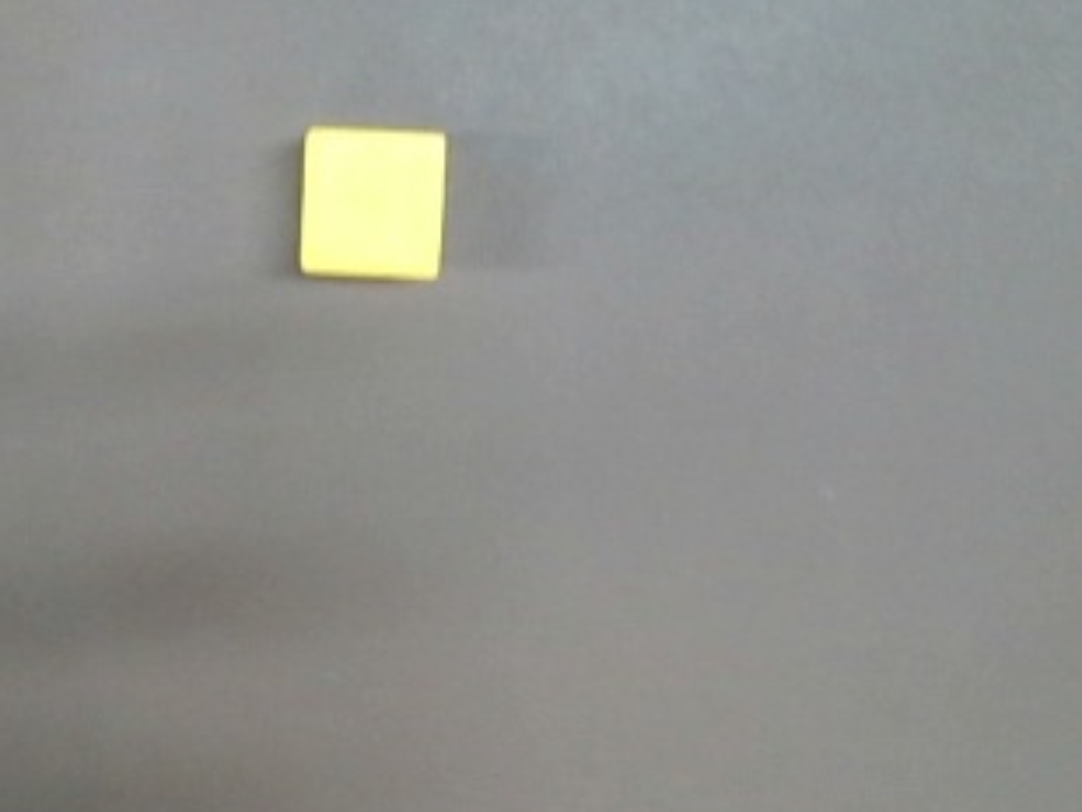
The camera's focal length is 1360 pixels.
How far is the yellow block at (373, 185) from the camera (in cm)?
48.1
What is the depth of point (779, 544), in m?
0.54
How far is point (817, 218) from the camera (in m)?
0.51
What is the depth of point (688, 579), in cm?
54.3
